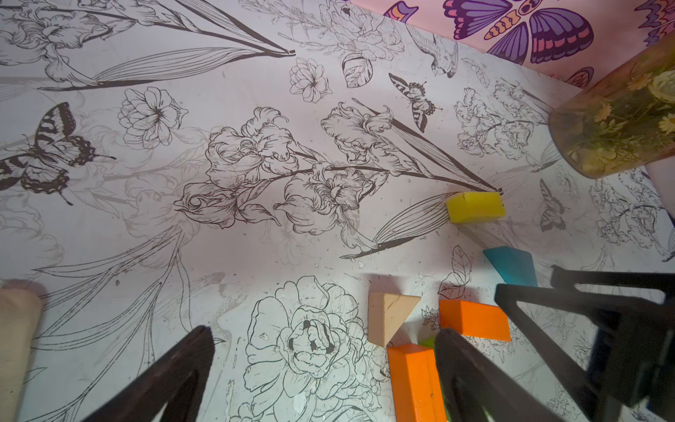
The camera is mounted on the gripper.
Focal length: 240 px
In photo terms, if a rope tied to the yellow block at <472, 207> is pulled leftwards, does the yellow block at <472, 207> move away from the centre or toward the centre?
Toward the centre
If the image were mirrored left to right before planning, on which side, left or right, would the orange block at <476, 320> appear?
Left
